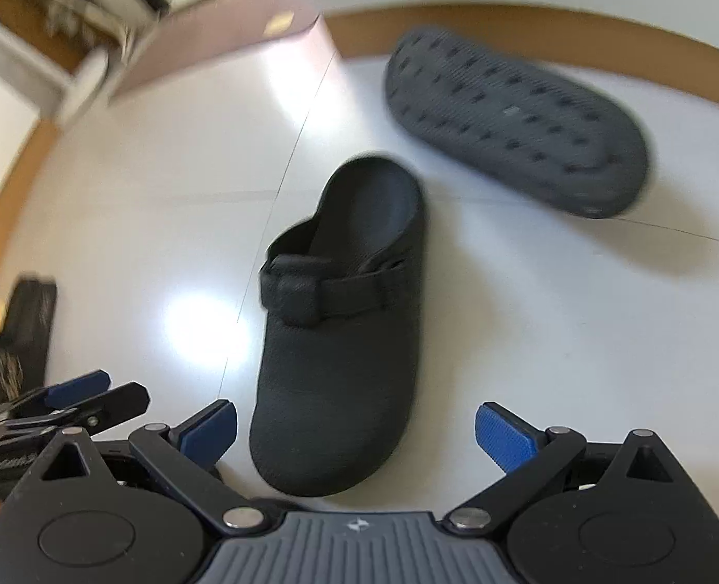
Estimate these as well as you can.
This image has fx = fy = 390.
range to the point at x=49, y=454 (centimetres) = 6.2
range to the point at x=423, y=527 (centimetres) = 5.3
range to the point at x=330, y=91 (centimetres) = 36.4
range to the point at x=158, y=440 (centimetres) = 7.8
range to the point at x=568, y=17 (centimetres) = 25.2
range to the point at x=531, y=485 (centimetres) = 6.3
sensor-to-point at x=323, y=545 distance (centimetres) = 4.9
